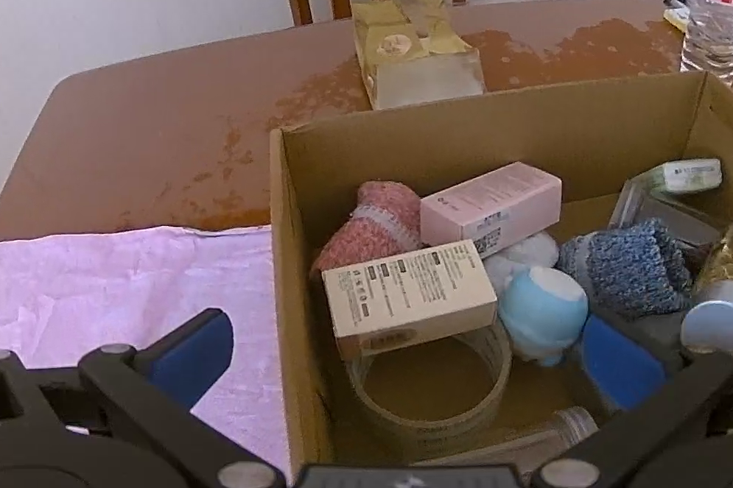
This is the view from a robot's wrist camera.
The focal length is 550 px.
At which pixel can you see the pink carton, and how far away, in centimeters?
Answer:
(493, 202), 30.5 cm
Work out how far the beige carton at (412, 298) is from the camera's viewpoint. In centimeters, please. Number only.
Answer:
25.5
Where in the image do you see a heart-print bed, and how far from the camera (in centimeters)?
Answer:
no heart-print bed in this image
